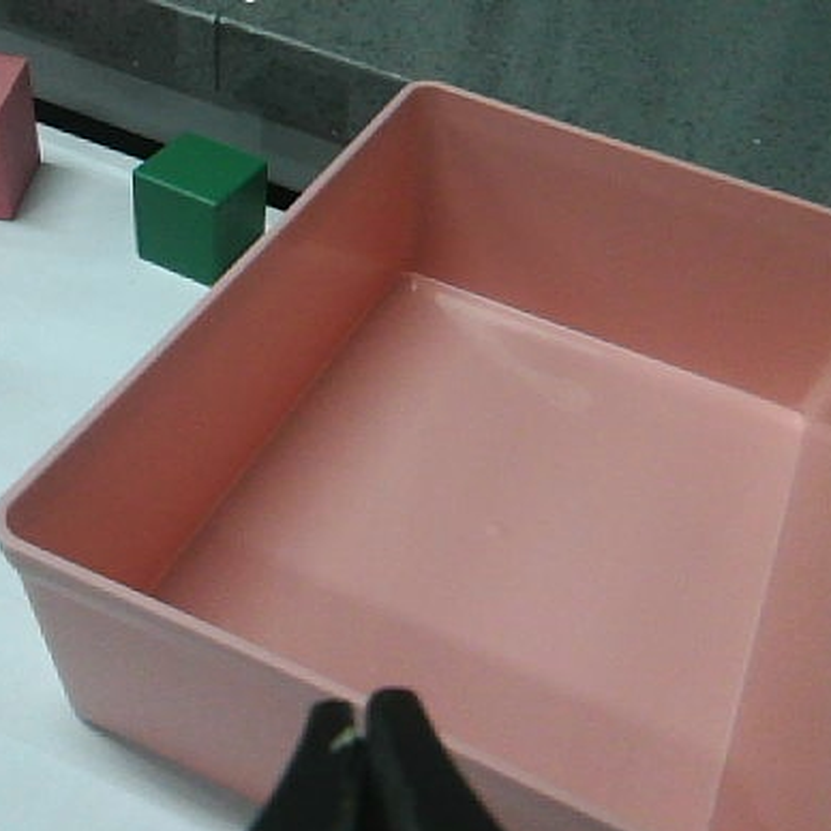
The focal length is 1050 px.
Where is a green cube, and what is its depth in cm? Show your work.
Position in the image: (198, 191)
Edges: (170, 269), (220, 144)
Size in pixels = sqrt((220 - 170)^2 + (269 - 144)^2) = 135 px
True size: about 6.6 cm
Depth = focal length * true size / size in pixels = 1050 * 6.6 / 135 = 51.3 cm
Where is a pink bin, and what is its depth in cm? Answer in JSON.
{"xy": [525, 437], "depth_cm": 48.2}
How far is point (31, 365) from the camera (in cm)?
48.2
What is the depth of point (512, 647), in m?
0.403
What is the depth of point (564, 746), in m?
0.377
